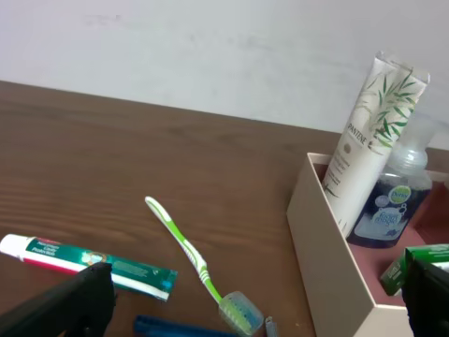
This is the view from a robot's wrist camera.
In this image, would the toothpaste tube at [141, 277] be right or left of the bottle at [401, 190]? left
As seen in the frame, should the bottle be carried up or down to reach the toothpaste tube? down
